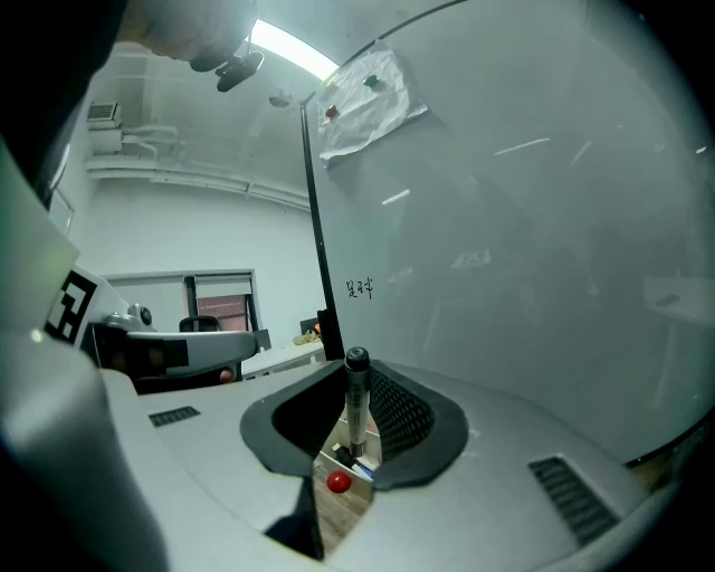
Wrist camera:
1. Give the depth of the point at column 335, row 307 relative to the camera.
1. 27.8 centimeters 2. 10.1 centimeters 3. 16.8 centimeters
1. 27.8 centimeters
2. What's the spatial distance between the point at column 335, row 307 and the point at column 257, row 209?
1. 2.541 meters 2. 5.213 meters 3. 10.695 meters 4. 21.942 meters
1. 2.541 meters
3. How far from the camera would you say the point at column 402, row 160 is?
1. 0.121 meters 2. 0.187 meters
2. 0.187 meters
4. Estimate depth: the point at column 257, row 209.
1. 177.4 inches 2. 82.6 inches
2. 82.6 inches
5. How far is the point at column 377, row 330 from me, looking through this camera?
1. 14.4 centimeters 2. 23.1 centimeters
2. 23.1 centimeters
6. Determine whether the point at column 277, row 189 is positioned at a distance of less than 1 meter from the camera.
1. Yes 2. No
2. No
